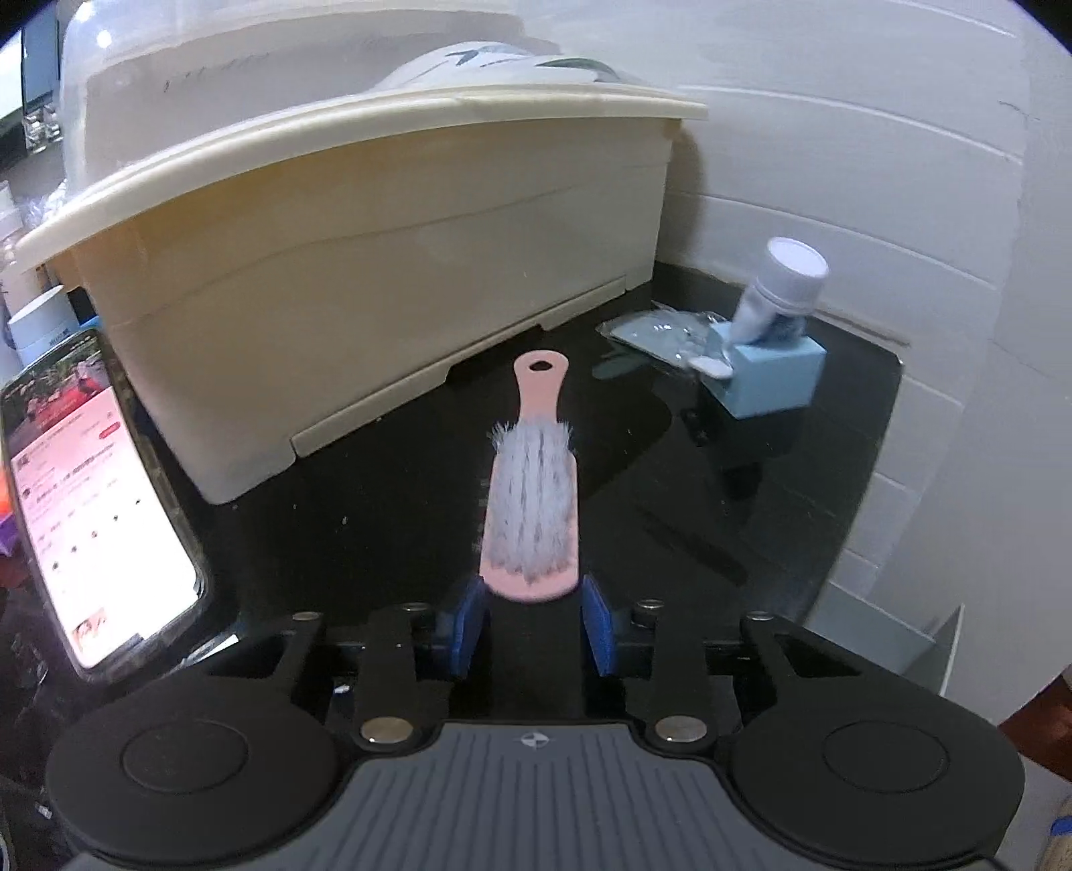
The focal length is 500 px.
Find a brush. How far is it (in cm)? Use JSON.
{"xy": [533, 496], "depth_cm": 19.2}
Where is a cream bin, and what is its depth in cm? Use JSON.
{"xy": [376, 269], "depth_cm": 20.1}
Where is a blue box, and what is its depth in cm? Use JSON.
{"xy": [771, 376], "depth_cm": 23.2}
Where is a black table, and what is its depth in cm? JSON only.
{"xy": [376, 523], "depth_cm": 19.7}
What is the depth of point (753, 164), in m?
0.31
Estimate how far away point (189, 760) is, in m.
0.04
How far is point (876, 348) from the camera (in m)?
0.31
